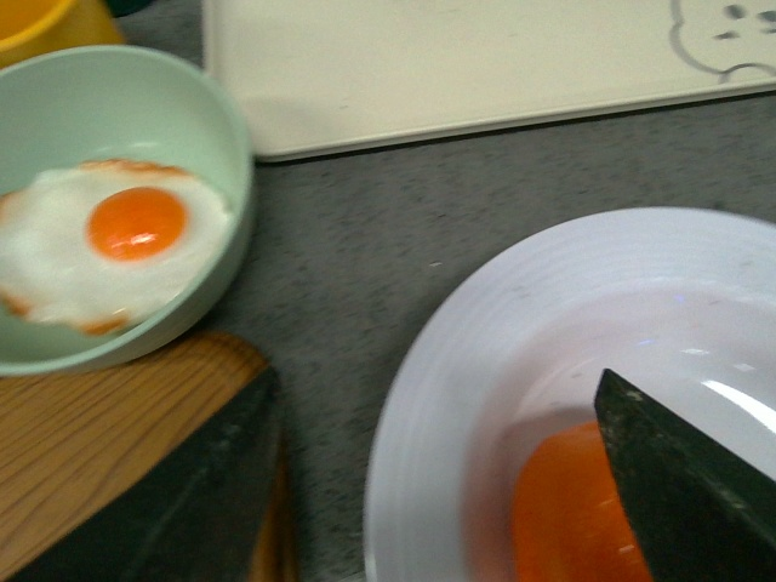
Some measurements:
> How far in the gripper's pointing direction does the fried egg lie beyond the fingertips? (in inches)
3.8
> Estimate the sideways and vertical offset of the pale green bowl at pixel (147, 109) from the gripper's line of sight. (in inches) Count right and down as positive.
(-4.5, -1.3)
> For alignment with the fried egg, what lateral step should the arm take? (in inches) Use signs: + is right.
-4.7
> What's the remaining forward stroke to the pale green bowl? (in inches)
5.5
